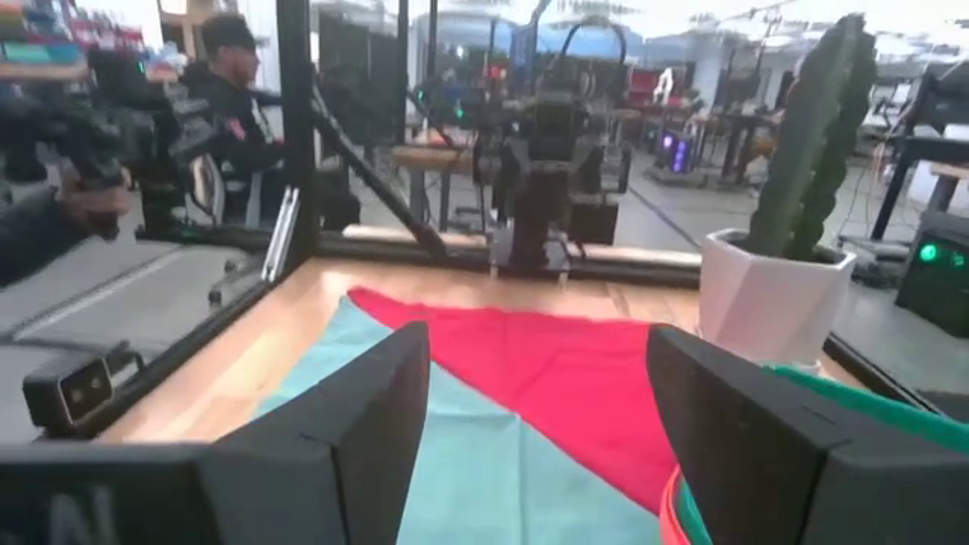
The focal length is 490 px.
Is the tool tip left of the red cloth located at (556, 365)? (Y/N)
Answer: Y
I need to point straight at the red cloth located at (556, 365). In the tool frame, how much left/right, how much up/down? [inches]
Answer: right: 3 inches, down: 9 inches
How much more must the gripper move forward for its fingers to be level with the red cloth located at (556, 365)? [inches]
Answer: 14 inches
